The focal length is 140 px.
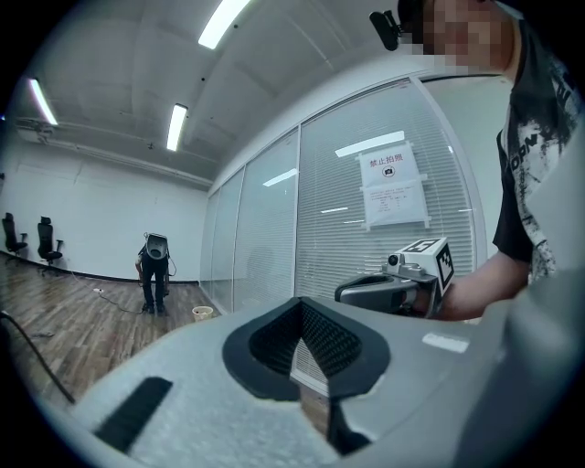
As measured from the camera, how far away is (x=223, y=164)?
9.429 ft

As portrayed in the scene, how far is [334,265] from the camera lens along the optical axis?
33.71 inches

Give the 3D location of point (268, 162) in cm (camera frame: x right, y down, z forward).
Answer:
(-35.7, -87.8, 154.9)

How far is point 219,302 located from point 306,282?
1.895 m

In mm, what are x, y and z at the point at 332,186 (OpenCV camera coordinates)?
(242, -338, 936)

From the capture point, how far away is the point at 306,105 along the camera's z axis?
4.064 feet

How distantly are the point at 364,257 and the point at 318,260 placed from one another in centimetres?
30.9

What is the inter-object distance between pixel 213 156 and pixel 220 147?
1.454ft

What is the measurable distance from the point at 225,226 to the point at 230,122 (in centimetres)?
230.3

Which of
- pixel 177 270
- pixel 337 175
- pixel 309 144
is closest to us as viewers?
pixel 337 175

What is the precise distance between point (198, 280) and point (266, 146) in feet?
11.742

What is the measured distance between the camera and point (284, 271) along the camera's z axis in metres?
1.121

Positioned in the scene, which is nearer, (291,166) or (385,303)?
(385,303)

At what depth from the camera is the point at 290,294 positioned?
41.32 inches

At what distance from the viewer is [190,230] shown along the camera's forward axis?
3116mm

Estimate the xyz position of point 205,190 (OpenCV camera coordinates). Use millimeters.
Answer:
(-2668, -1275, 3478)

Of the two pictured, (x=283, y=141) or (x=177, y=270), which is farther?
(x=177, y=270)

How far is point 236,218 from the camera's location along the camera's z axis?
1.890 metres

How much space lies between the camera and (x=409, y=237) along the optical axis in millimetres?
598

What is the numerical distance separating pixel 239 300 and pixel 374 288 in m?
1.821

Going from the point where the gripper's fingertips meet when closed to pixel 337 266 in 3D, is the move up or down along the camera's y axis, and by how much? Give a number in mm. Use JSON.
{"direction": "down", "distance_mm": 146}

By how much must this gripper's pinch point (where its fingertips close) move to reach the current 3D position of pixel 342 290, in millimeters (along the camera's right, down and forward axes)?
(48, 16, 53)

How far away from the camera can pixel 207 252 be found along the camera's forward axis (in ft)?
9.077

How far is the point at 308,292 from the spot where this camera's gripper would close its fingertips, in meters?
0.920

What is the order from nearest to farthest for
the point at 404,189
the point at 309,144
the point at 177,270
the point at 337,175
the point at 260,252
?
the point at 404,189
the point at 337,175
the point at 309,144
the point at 260,252
the point at 177,270

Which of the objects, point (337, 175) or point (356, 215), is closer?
point (356, 215)

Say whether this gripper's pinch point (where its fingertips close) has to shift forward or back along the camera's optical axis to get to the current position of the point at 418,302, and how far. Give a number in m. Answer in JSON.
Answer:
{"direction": "forward", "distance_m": 0.034}
